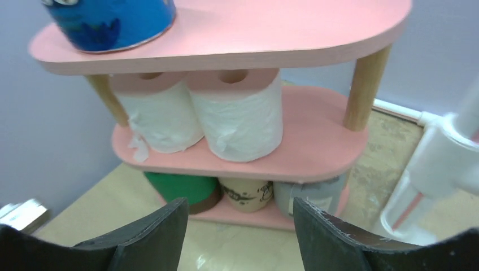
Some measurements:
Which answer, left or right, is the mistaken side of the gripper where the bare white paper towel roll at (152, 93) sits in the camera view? right
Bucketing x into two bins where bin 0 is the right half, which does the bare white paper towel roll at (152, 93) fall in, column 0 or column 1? column 1
